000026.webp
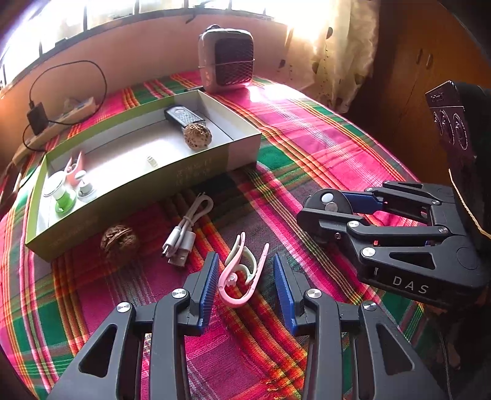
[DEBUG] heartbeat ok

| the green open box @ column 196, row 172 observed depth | 153 mm |
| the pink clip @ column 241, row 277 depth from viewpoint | 123 mm |
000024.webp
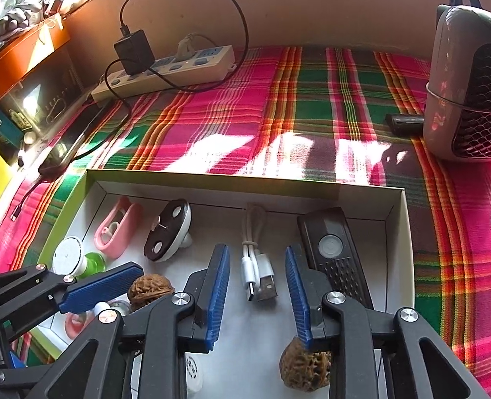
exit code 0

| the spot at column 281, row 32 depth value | 325 mm |
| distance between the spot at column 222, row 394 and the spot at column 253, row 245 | 94 mm |
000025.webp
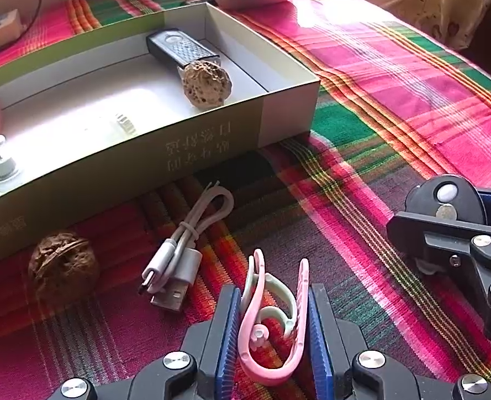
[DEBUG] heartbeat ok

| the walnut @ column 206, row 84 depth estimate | 184 mm |
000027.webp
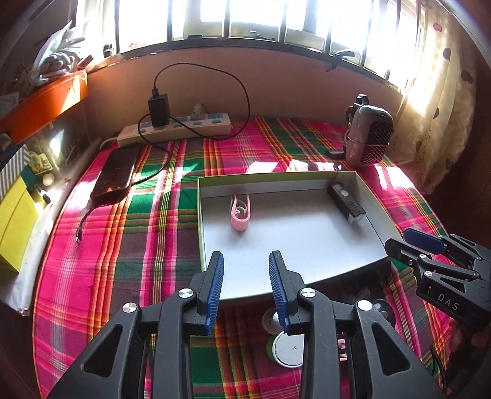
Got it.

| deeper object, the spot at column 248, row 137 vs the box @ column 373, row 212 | The spot at column 248, row 137 |
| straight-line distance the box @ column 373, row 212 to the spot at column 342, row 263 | 101 mm |
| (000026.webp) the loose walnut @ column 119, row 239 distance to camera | 105 mm |
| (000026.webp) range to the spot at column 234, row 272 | 124 mm |
